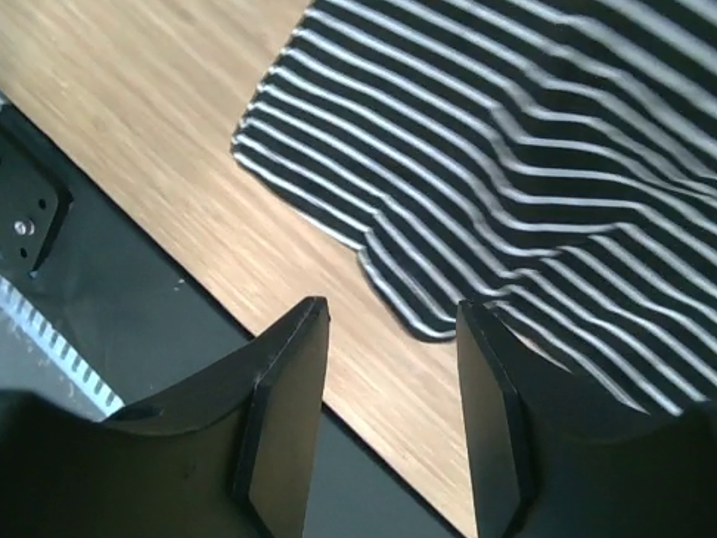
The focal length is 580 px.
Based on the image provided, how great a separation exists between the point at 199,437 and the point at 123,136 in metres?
0.296

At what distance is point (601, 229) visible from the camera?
0.205 metres

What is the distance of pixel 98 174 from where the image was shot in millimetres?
336

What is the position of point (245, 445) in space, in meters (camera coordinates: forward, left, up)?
(0.076, 0.014, -0.023)

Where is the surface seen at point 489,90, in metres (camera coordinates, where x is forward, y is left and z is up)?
(0.222, -0.052, 0.071)

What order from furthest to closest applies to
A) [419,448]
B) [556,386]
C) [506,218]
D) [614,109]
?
1. [419,448]
2. [506,218]
3. [614,109]
4. [556,386]

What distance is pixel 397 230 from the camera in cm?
25.3

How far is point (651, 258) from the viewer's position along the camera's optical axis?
207 millimetres

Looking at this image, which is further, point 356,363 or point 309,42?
point 356,363

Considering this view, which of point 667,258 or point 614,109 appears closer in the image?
point 614,109

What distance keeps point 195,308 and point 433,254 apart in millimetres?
150

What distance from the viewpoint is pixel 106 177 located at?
0.333 meters

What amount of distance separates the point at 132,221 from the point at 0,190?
95 mm

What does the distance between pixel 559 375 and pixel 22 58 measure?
1.183 ft

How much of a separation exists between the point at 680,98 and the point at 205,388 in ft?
0.484

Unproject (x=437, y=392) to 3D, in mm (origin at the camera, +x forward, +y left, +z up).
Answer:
(275, -38, -59)

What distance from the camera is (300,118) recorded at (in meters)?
0.260

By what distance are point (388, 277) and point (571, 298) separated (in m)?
0.080

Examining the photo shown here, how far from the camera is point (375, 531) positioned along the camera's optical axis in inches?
12.35

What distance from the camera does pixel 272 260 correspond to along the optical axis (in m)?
0.297

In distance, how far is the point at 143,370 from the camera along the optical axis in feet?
1.179

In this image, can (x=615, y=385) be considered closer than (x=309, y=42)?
Yes

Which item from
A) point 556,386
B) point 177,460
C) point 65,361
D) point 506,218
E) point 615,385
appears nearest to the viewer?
point 177,460
